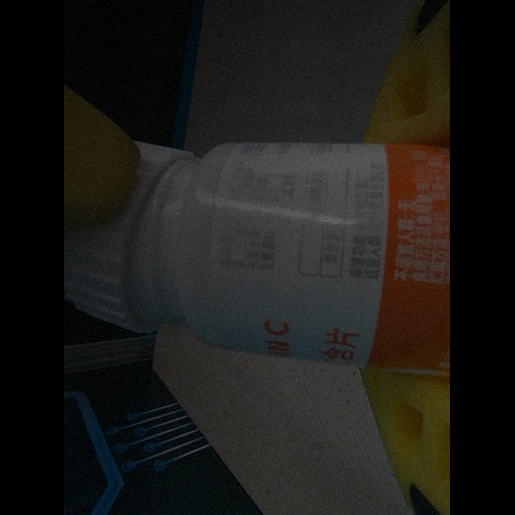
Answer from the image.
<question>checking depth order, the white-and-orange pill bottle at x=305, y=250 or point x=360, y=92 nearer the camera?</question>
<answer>white-and-orange pill bottle at x=305, y=250</answer>
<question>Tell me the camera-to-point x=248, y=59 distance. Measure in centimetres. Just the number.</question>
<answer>47.2</answer>
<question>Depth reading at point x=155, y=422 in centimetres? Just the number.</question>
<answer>56.1</answer>
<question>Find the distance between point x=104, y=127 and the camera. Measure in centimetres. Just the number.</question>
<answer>6.0</answer>
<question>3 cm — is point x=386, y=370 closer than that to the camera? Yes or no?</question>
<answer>No.</answer>
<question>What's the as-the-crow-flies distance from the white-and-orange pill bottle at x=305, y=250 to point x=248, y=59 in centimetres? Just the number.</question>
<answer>49.8</answer>
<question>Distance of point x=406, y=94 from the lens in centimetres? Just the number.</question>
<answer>7.2</answer>
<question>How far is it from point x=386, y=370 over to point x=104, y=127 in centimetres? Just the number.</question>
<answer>7.1</answer>
